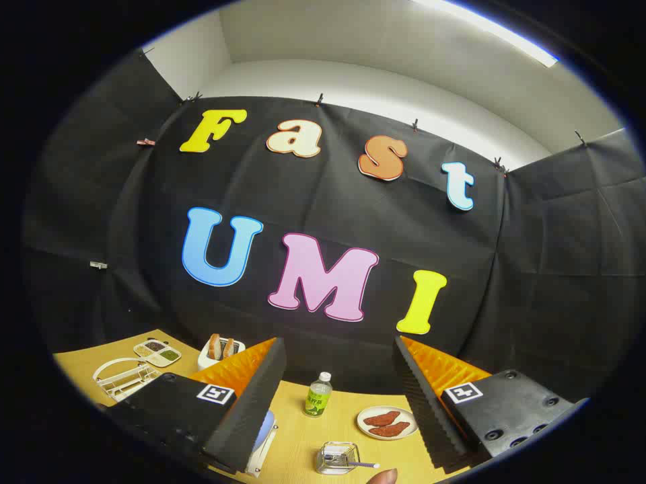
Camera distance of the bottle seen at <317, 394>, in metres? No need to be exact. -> About 0.44 m from the camera.
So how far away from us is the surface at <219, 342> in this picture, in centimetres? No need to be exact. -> The surface at <219, 342> sits about 55 cm away.
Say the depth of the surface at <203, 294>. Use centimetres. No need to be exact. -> About 75 cm from the camera.
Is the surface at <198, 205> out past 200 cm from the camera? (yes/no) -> no
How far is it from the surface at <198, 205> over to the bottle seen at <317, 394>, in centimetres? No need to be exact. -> The distance is about 87 cm.
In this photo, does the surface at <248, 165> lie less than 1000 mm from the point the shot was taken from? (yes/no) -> yes
